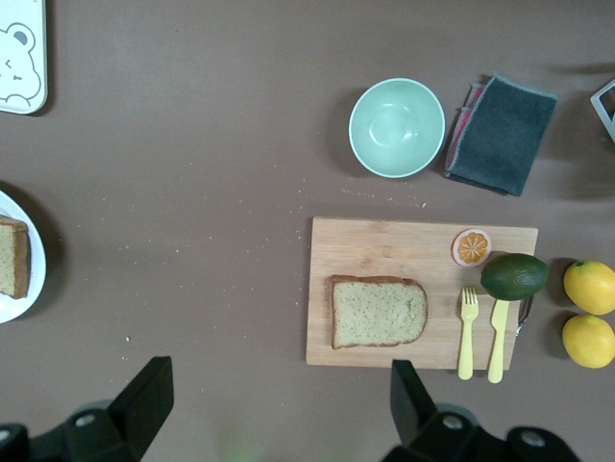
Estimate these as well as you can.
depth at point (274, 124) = 0.51 meters
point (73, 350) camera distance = 0.60 meters
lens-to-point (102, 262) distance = 0.56 meters
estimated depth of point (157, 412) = 0.14 meters
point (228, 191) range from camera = 0.53 meters
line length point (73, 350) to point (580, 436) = 0.87 meters
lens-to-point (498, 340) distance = 0.57 meters
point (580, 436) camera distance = 0.64 meters
